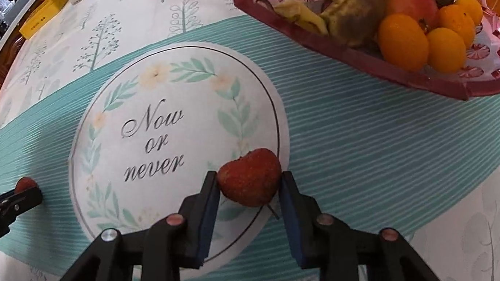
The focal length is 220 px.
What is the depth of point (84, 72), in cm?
21.6
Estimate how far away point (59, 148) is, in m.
0.17
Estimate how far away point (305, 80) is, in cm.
16.3
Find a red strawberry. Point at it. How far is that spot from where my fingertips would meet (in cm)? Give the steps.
Where the fingertips would meet: at (250, 180), depth ≈ 12.9 cm
Red strawberry: at (248, 180), depth ≈ 10.5 cm
Ahead = object depth − fingertip depth = 10.5 − 12.9 = -2.4 cm
Right of the fingertips ≈ -0.1 cm
Down from the fingertips ≈ -0.7 cm
Straight-line distance = √(ahead² + right² + down²) = √((-2.4)² + (-0.1)² + (-0.7)²) = 2.5 cm
